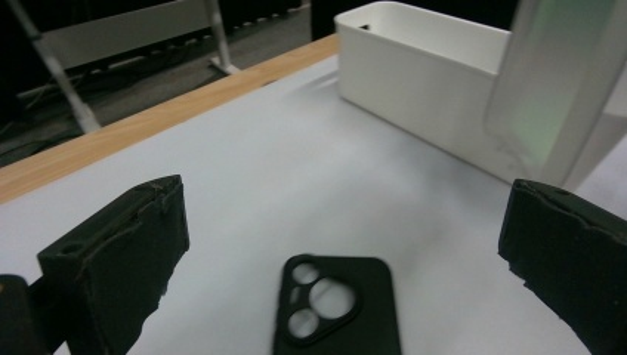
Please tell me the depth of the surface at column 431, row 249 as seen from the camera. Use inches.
Roughly 10 in from the viewpoint.

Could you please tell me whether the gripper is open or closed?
The gripper is open.

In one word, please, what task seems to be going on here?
Grasping

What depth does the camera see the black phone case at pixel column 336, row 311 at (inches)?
The camera is 8 in from the black phone case at pixel column 336, row 311.

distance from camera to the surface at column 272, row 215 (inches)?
Maybe 11 in.

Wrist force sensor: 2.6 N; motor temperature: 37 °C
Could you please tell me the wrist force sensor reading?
2.6 N

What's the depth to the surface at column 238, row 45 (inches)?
I'd say 83 in.

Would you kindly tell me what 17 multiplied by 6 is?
It is 102.

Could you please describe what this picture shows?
A robot's wrist or hand-held gripper camera looks down at a white tabletop with a black phone case between two dark gripper fingers and a white plastic container in the background.

